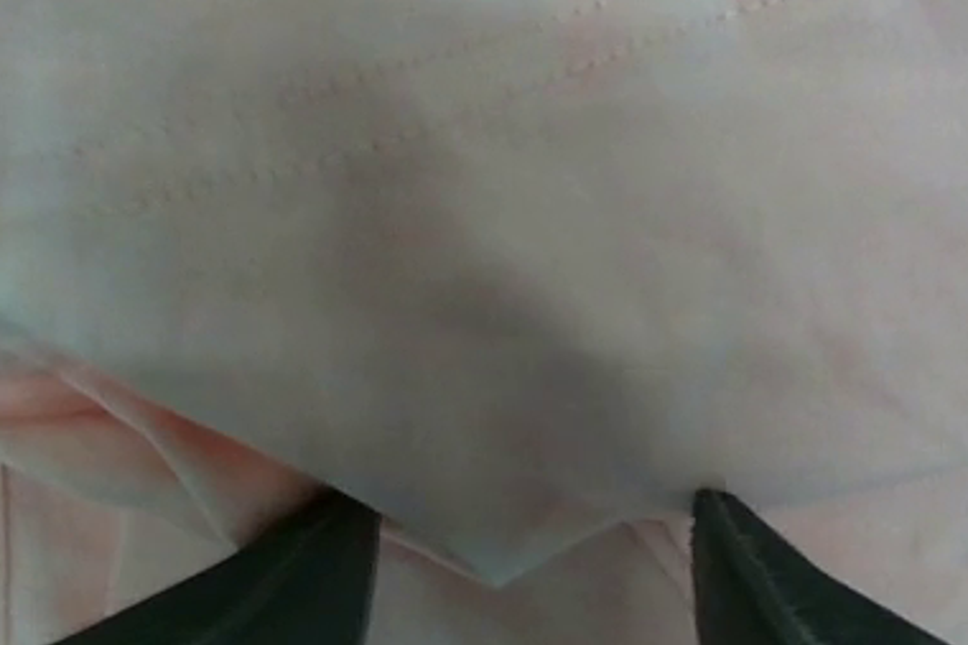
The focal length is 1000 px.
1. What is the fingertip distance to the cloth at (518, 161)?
about 54 mm
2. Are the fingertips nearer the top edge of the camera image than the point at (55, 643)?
yes
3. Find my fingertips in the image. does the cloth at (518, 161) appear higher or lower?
higher
